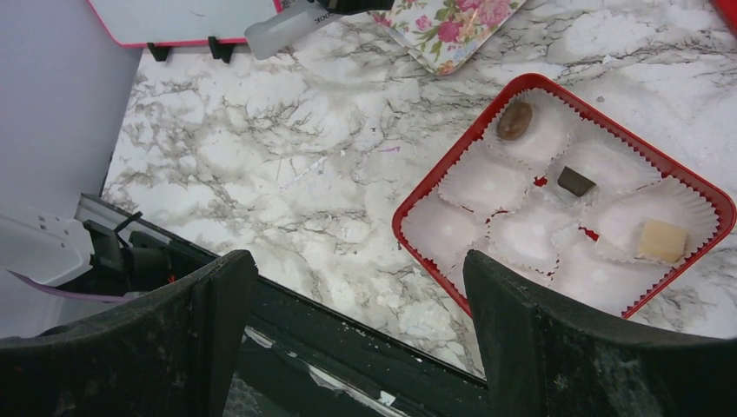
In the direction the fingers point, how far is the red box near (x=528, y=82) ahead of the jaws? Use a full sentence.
The approach-axis offset between the TCP and the red box near (x=528, y=82) is 20.7 cm.
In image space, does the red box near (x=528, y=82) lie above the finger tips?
Yes.
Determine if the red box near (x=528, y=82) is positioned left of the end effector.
no
